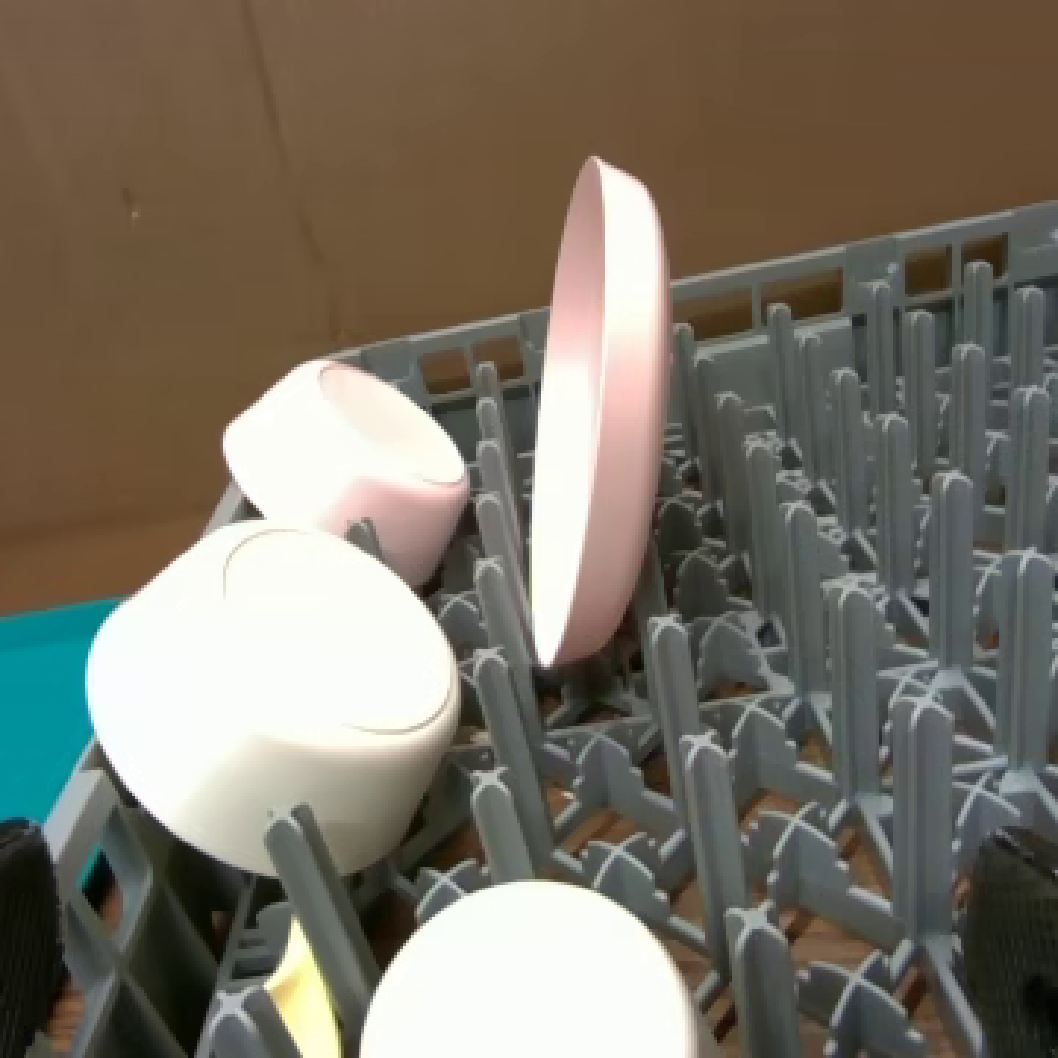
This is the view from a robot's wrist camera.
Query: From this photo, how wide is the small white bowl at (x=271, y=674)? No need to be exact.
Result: Approximately 0.11 metres.
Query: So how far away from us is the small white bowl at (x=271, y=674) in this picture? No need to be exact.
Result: Approximately 0.27 metres.
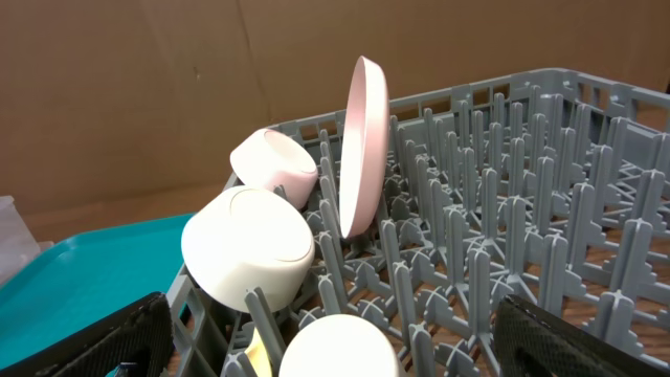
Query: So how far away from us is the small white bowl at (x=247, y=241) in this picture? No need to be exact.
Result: Approximately 0.27 metres.
